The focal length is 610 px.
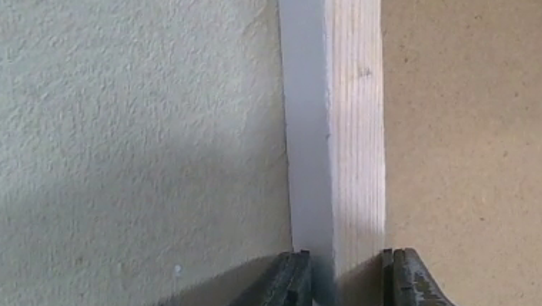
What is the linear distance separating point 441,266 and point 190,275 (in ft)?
0.249

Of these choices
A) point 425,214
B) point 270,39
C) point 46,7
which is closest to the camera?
point 46,7

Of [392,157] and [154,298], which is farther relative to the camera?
[392,157]

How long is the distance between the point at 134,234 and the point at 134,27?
44mm

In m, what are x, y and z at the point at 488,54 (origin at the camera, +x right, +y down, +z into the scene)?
(0.064, -0.029, 0.172)

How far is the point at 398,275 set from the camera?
11.9cm

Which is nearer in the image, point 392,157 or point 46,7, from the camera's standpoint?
point 46,7

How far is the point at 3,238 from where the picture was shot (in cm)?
12.8

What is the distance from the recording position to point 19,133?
12.6 centimetres

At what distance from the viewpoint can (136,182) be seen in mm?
137

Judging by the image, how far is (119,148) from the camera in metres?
0.135

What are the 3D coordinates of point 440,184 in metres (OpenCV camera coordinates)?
(0.049, 0.009, 0.172)

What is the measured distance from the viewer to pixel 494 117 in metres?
0.177

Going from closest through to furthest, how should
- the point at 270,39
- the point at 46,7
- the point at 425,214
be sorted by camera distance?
the point at 46,7
the point at 270,39
the point at 425,214

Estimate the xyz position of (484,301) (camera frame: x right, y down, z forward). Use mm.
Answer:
(69, 48, 189)

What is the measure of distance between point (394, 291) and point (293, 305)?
0.020 metres

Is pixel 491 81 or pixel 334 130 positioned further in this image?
pixel 491 81

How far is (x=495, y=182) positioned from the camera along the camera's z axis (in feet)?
0.597

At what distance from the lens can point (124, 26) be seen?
0.431 feet

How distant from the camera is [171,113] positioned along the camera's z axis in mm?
138

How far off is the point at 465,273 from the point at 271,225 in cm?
7.0

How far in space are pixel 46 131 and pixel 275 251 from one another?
5.9cm

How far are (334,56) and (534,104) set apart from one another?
8.4cm
